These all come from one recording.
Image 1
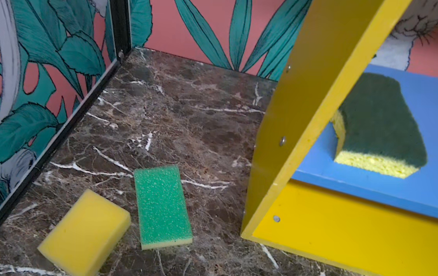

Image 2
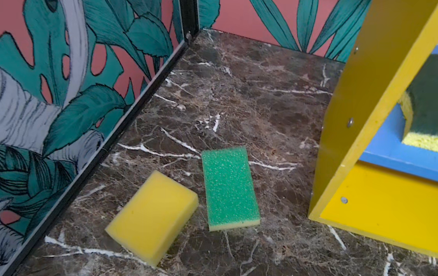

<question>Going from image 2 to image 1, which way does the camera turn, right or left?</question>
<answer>right</answer>
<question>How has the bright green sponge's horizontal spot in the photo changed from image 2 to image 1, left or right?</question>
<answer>left</answer>
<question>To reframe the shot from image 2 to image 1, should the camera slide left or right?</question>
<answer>right</answer>
